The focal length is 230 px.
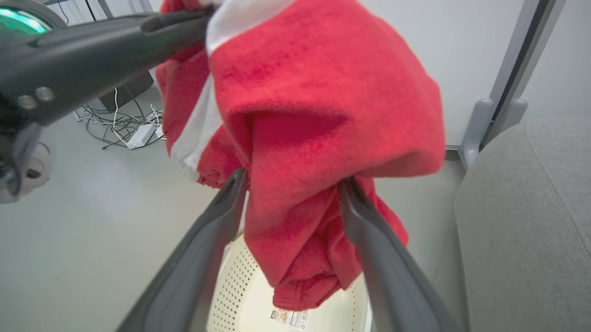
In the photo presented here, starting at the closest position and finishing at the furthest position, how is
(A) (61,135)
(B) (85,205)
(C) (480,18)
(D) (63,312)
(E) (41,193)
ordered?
1. (C) (480,18)
2. (D) (63,312)
3. (B) (85,205)
4. (E) (41,193)
5. (A) (61,135)

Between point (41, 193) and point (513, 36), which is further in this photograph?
point (41, 193)

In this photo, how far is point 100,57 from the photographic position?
69 mm

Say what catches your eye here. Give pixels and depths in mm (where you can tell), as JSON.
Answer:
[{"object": "cream basket", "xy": [235, 286], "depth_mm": 499}, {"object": "shorts", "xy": [322, 92]}]

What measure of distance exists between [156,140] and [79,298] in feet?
2.56

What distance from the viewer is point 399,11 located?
513 millimetres

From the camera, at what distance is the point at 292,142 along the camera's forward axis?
76 millimetres

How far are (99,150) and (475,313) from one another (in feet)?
5.39

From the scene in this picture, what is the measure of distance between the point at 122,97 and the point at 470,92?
6.579 ft

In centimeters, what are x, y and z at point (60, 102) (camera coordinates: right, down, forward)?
(-7.4, -1.9, 6.8)

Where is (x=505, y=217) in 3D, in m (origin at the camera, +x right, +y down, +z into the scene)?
(0.295, 0.075, 0.300)

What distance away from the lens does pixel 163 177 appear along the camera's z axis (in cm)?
93.9

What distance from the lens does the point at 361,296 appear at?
15.57 inches

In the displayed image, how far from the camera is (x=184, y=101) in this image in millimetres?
110

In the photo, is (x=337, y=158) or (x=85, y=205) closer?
(x=337, y=158)

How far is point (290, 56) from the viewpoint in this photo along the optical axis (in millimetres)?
65

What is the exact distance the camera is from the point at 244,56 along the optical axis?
0.07 meters

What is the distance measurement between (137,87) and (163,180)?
127.0 cm
